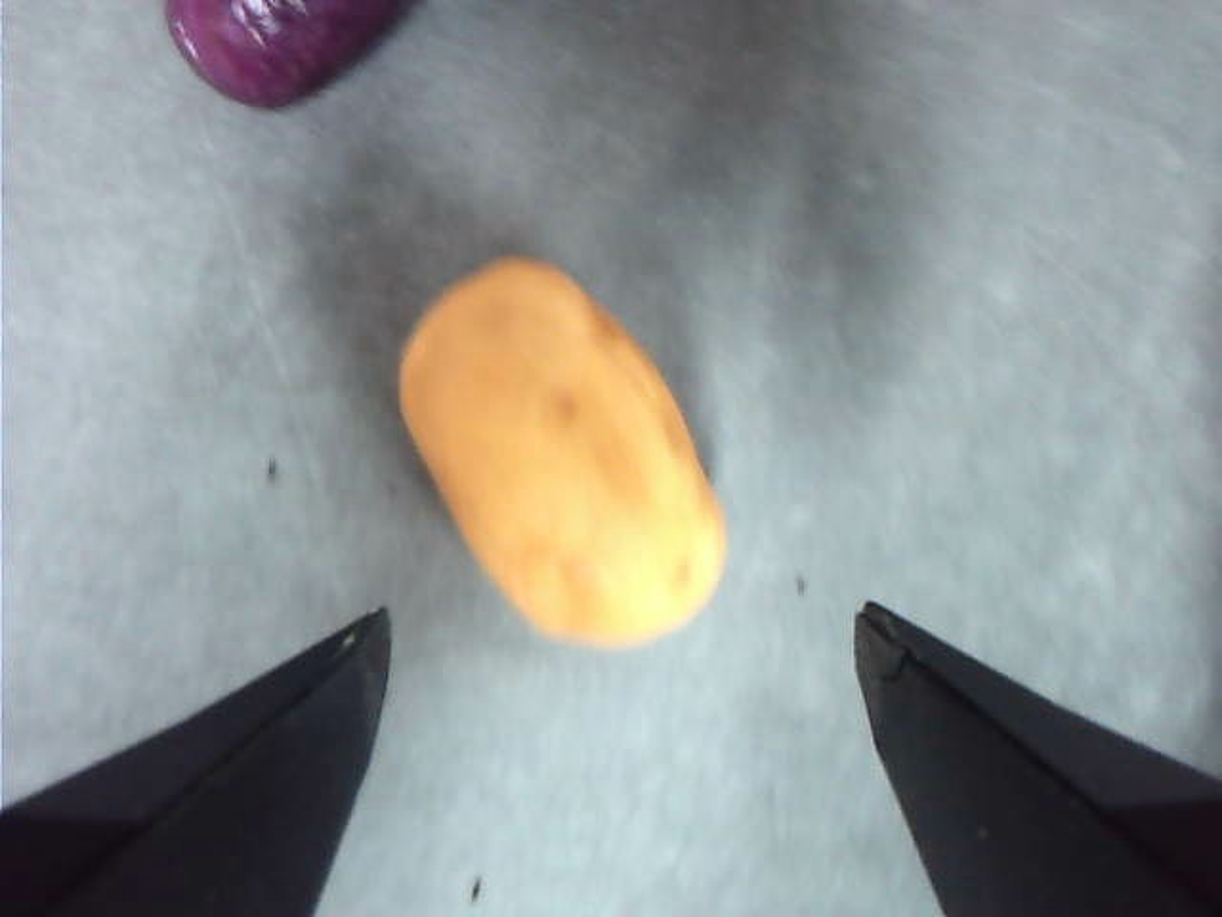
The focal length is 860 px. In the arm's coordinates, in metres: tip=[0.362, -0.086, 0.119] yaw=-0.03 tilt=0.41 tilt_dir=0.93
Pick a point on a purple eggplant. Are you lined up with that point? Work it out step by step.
Purple eggplant: pixel (279, 39)
Spot straight below the gripper: (563, 579)
Error right in the image ≈ -0.058 m
Error up in the image ≈ 0.117 m
Image right, in the arm's axes = (cos(yaw), sin(yaw)) = (cos(-0.03), sin(-0.03)) = (1.000, -0.030)
Image up, in the arm's axes = (-sin(yaw), cos(yaw)) = (0.030, 1.000)
Move = error right × image right + error up × image up = -0.058 × (1.000, -0.030) + 0.117 × (0.030, 1.000) = (-0.054, 0.119) m
Target = tip + move = (0.362, -0.086) + (-0.054, 0.119) = (0.308, 0.033) m
Length of the move = √((-0.054)² + 0.119²) = 0.131 m
Lined up (within 0.02 m)? 0.131 ≥ 0.02, so no
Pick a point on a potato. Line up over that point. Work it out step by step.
Potato: pixel (564, 455)
Spot straight below the gripper: (563, 579)
Error right in the image ≈ -0.001 m
Error up in the image ≈ 0.027 m
Image right, in the arm's axes = (cos(yaw), sin(yaw)) = (cos(-0.03), sin(-0.03)) = (1.000, -0.030)
Image up, in the arm's axes = (-sin(yaw), cos(yaw)) = (0.030, 1.000)
Move = error right × image right + error up × image up = -0.001 × (1.000, -0.030) + 0.027 × (0.030, 1.000) = (0.000, 0.027) m
Target = tip + move = (0.362, -0.086) + (0.000, 0.027) = (0.362, -0.059) m
Length of the move = √(0.000² + 0.027²) = 0.027 m
Lined up before the move (within 0.02 m)? 0.027 ≥ 0.02, so no
